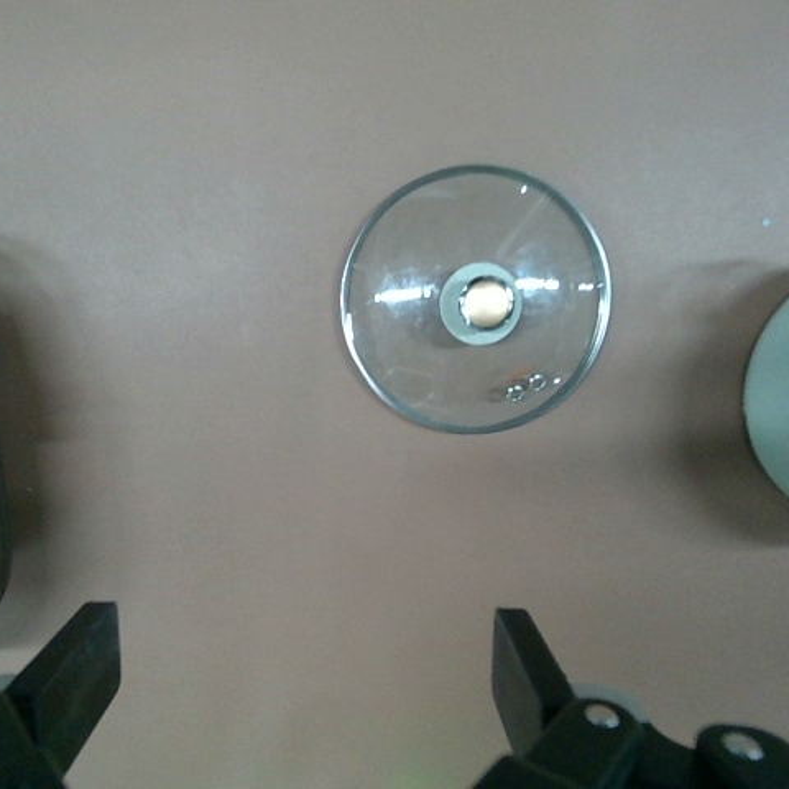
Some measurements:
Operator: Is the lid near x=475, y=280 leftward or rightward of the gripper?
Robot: Right.
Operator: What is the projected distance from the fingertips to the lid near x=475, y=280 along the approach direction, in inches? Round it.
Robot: 15 inches.
